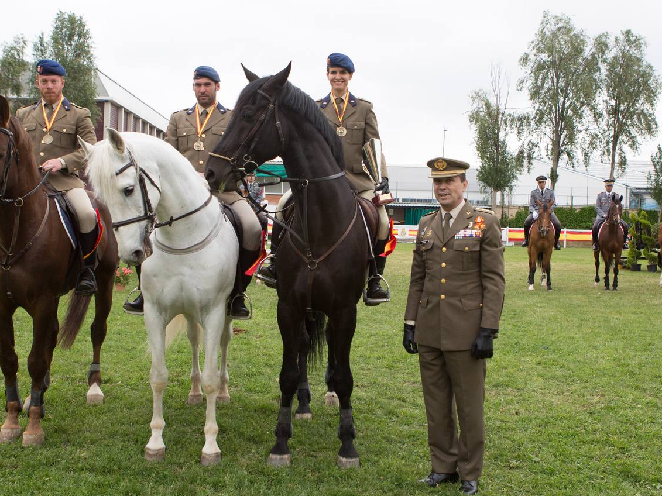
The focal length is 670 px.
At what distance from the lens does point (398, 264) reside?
2273cm

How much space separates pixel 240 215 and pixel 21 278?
1.76 meters

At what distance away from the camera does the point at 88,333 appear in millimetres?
9512

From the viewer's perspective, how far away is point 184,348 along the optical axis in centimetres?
863

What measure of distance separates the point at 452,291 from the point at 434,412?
835 mm

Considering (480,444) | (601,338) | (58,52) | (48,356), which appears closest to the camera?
(480,444)

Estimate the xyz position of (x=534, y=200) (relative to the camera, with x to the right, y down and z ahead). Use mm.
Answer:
(5322, -1229, 17666)

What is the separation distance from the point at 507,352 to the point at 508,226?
33.7m

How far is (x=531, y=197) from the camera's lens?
1770 centimetres

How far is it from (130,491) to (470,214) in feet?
9.28

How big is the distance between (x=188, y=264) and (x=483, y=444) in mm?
2418

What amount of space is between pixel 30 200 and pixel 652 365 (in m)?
7.07

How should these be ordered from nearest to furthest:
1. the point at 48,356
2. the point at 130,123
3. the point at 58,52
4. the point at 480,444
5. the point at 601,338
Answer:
the point at 480,444, the point at 48,356, the point at 601,338, the point at 58,52, the point at 130,123

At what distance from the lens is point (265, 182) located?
5010 mm

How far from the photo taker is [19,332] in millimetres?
9281

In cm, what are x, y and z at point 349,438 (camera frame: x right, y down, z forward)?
(14, 139, 488)

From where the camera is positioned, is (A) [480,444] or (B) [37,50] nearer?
(A) [480,444]

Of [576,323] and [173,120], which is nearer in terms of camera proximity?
[173,120]

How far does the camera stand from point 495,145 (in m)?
47.0

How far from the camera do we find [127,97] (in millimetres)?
51327

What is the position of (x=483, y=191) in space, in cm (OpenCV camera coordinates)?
(1124, -417, 4992)

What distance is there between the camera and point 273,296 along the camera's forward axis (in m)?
14.1

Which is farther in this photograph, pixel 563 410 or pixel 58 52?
pixel 58 52
